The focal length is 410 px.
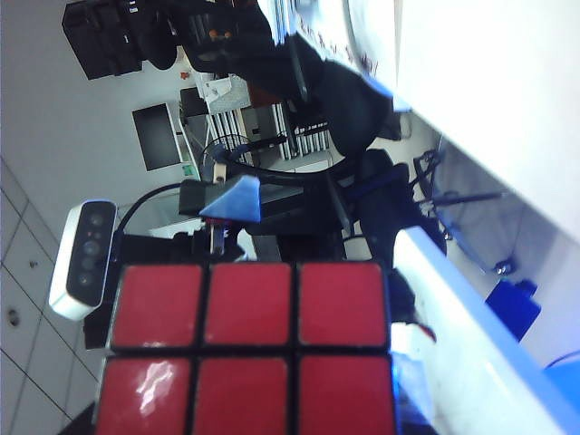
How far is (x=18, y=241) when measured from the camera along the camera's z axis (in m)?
3.35

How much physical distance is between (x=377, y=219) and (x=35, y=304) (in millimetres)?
3221

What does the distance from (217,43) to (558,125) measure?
62.38 inches

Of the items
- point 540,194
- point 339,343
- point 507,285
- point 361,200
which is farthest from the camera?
point 361,200

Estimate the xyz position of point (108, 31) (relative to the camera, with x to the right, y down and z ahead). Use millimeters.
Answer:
(-1229, -1216, 2724)

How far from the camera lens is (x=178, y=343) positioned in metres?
0.09

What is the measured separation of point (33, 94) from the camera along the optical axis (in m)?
3.21

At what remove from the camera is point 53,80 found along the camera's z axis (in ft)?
10.42

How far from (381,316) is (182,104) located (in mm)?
3497

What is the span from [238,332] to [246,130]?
3447 millimetres

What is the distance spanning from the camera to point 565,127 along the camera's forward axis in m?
0.22

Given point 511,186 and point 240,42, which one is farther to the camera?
point 240,42

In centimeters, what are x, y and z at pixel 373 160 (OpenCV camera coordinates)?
(29.0, -20.4, 152.0)

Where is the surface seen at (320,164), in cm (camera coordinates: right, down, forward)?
(21.5, -44.1, 350.8)

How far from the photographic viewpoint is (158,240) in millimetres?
307

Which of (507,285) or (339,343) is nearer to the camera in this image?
(339,343)

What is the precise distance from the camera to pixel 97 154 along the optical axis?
139.31 inches

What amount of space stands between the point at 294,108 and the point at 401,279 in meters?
1.49

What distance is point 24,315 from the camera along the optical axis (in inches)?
127.03

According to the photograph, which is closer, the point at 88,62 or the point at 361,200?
the point at 361,200

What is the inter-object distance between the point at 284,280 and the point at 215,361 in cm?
2.1

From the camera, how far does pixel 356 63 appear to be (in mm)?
461

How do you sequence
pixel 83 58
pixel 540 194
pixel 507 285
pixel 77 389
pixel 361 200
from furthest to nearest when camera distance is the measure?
pixel 77 389
pixel 83 58
pixel 361 200
pixel 507 285
pixel 540 194
